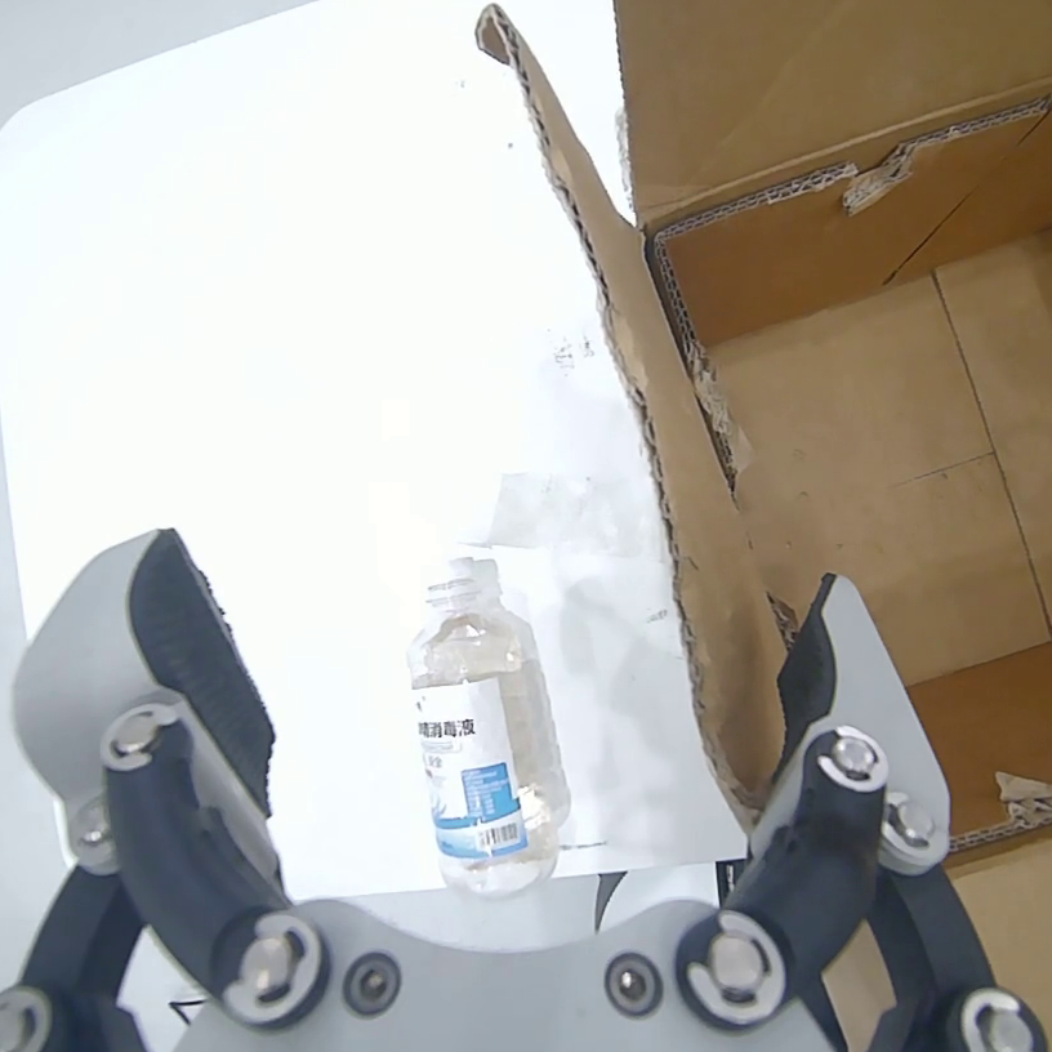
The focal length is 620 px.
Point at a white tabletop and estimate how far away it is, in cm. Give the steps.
Pixel: (227, 315)
Endpoints: (273, 17), (407, 888)
Span in pixels = √((407 - 273)² + (888 - 17)²) = 881 px
Actual span ≈ 58.5 cm
Depth = focal length × actual span / span in pixels = 620 × 58.5 / 881 = 41.2 cm
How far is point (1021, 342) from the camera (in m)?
0.33
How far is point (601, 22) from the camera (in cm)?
37.0
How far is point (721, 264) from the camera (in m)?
0.25
